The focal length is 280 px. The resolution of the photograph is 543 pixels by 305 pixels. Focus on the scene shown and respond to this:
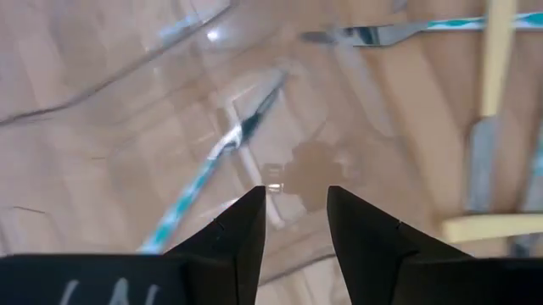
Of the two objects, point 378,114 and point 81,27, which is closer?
point 378,114

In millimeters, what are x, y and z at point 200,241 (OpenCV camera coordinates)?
(-17, 20, 64)

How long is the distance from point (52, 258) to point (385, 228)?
0.223ft

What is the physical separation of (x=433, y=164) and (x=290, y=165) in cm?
12.1

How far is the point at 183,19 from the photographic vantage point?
268 mm

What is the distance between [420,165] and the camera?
23.2 cm

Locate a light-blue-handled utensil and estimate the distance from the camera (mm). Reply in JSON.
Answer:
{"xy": [226, 148], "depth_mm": 258}

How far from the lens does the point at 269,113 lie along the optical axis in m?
0.25

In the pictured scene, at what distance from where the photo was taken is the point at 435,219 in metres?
0.23

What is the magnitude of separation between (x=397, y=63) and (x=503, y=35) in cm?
8.5

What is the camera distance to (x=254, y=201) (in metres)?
0.09

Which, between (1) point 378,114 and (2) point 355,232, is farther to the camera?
(1) point 378,114

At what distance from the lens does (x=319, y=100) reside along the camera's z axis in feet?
0.81

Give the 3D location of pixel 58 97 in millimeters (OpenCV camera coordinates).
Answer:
(-228, -61, 287)

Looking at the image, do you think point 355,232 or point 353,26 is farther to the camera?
point 353,26

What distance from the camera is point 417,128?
23.3 centimetres

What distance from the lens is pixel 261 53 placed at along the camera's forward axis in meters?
0.26

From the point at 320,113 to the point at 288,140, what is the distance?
38 mm
